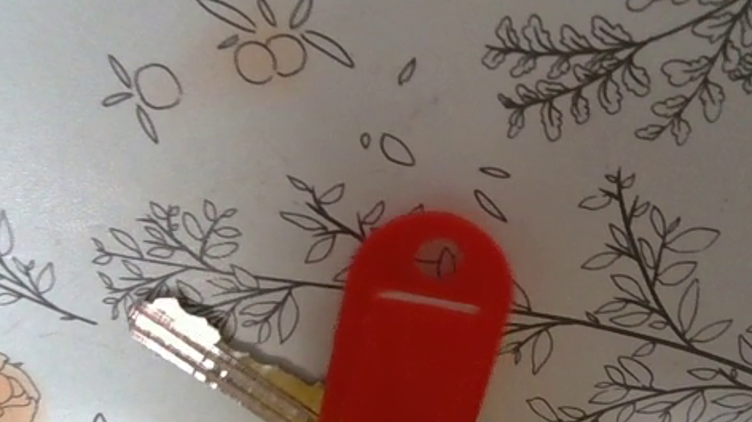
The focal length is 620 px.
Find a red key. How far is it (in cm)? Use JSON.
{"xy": [411, 327], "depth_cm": 8.3}
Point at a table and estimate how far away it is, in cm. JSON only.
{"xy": [666, 62], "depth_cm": 7.4}
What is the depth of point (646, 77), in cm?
7.5
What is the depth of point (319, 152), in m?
0.08
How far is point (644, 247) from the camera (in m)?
0.08
